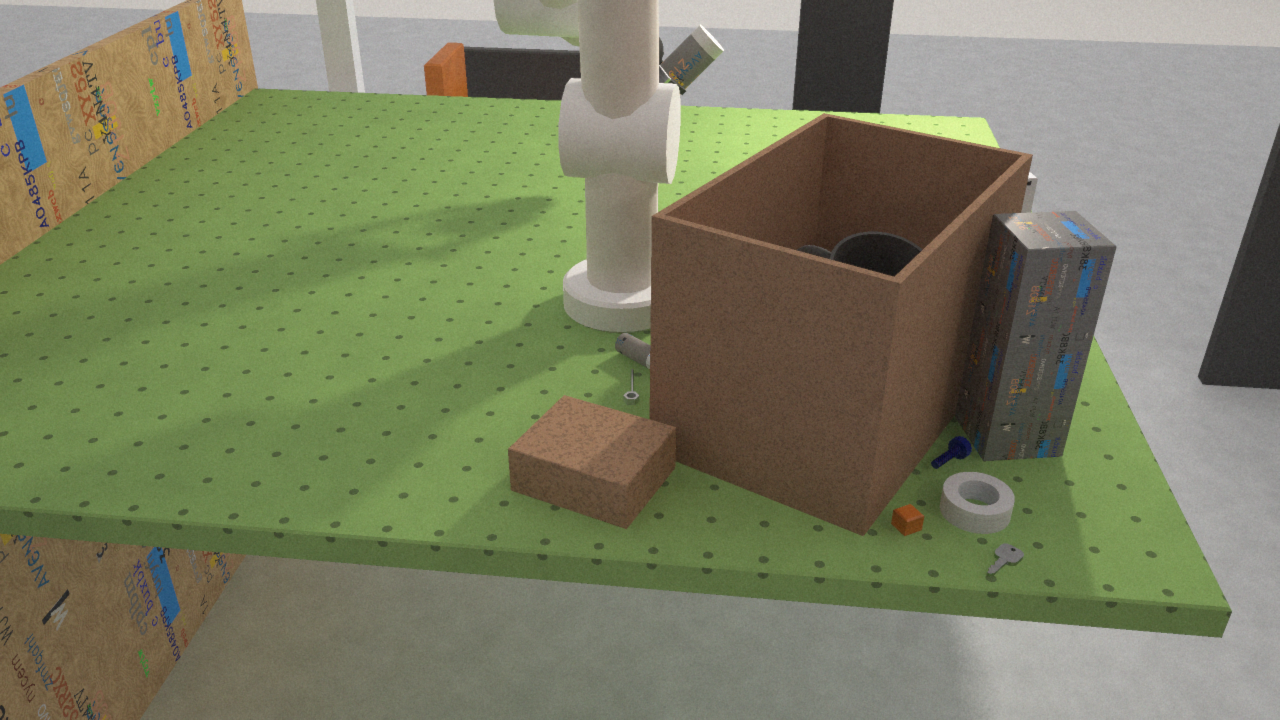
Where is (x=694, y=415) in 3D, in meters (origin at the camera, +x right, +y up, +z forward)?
(0.045, -0.046, 0.873)

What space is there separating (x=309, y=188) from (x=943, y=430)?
91.3 centimetres

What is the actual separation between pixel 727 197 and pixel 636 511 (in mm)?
271

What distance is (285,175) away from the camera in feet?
4.832

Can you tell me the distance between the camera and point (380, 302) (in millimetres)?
1154

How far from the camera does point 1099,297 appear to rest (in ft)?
2.743

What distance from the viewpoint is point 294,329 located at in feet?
3.616

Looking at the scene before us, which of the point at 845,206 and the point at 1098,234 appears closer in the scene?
the point at 1098,234

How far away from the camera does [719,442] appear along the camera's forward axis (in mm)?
870

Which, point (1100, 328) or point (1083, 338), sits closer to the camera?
point (1083, 338)

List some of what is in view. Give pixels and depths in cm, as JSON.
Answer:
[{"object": "box", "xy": [1032, 333], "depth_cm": 84.7}, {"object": "key", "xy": [1005, 558], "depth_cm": 80.0}]

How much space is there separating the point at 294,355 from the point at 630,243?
1.158 feet

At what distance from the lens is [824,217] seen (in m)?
1.062

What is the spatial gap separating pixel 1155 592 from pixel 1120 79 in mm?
4237

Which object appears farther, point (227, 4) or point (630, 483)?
point (227, 4)

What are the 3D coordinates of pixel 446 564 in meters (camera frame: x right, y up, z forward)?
(-0.151, -0.159, 0.827)

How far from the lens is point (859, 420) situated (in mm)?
781

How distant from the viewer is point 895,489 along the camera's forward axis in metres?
0.868
